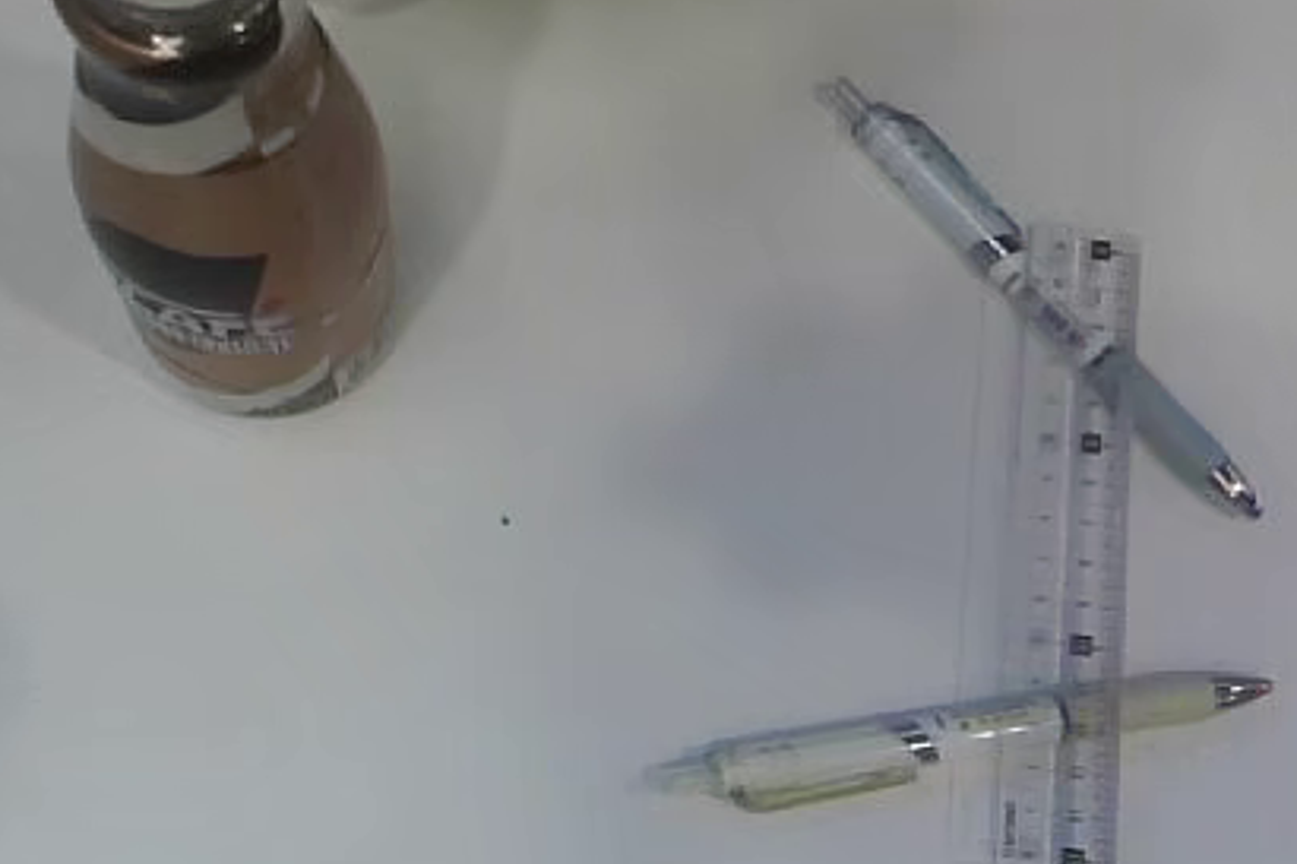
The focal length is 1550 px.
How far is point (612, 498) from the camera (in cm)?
36.6
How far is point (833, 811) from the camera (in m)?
0.358
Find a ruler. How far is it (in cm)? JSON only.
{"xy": [1073, 450], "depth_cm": 38.1}
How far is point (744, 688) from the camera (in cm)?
36.1
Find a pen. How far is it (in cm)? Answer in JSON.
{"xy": [906, 150], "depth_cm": 38.9}
